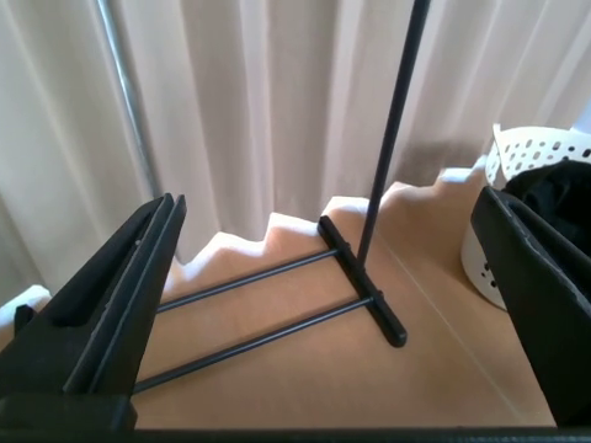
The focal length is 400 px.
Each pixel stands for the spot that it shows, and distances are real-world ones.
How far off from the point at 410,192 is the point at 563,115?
1.922 ft

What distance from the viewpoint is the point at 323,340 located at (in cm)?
91.9

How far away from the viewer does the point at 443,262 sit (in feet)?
3.58

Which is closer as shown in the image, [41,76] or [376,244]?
[41,76]

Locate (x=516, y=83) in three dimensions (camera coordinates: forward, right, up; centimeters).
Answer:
(114.9, 63.6, 39.9)

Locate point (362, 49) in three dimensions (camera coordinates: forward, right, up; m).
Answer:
(0.889, 0.148, 0.381)

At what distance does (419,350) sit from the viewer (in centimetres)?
90.7

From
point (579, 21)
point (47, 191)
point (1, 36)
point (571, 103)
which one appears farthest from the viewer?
point (571, 103)

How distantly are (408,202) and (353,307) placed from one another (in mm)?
456

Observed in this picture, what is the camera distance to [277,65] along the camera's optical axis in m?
0.82

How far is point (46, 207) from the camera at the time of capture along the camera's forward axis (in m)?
0.76

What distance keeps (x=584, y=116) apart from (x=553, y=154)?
1.637 feet

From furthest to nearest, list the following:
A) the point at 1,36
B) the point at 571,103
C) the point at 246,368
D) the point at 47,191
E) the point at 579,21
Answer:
the point at 571,103, the point at 579,21, the point at 246,368, the point at 47,191, the point at 1,36

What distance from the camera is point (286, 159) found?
3.291 ft

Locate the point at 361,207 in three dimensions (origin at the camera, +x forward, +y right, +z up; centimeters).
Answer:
(122.6, 19.9, 4.4)

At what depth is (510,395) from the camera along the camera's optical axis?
0.84m

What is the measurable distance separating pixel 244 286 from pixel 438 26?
0.77m

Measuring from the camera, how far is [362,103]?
98.5 centimetres

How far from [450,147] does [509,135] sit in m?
0.27

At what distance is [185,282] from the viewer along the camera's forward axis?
3.346 ft

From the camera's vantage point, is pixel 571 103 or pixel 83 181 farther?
pixel 571 103

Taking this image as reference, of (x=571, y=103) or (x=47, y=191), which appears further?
(x=571, y=103)

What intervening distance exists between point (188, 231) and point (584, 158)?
988mm
